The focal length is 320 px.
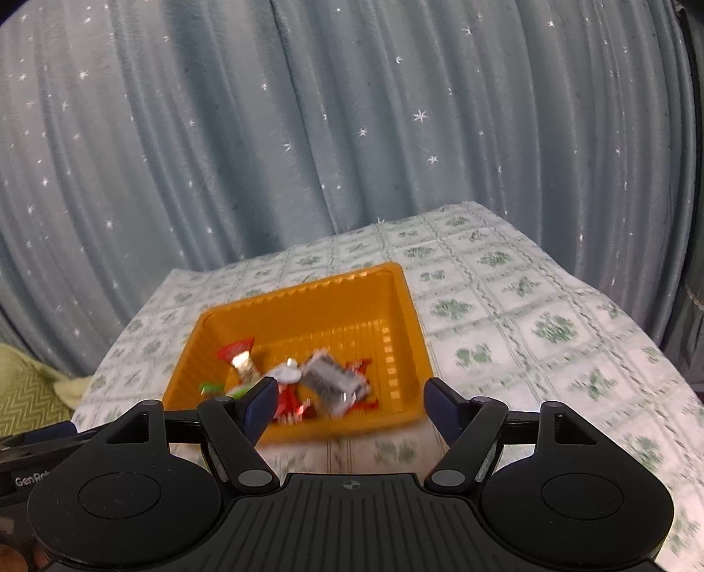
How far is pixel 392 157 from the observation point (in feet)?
2.315

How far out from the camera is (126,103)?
54.0 cm

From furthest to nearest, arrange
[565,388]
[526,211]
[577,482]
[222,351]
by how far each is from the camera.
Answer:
[526,211]
[222,351]
[565,388]
[577,482]

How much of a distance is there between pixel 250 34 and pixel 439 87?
410 mm

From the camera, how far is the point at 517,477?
53 millimetres

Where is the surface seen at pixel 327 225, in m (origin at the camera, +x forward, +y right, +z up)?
(0.737, -0.055, 0.181)

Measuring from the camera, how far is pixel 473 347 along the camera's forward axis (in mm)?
344

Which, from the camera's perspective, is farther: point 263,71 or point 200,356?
point 263,71

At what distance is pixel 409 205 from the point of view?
0.764m

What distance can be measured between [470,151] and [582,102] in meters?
0.353

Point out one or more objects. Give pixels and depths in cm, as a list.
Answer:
- blue-grey curtain (307, 131): 62.7 cm

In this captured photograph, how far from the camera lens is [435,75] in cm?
55.4

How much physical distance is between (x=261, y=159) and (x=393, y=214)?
340 millimetres

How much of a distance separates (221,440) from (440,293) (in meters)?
0.403

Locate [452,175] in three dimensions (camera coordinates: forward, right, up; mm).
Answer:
(687, 230, 293)

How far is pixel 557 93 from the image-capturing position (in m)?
0.556

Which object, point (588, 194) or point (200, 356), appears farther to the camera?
point (588, 194)

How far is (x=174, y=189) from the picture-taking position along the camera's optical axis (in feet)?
2.254
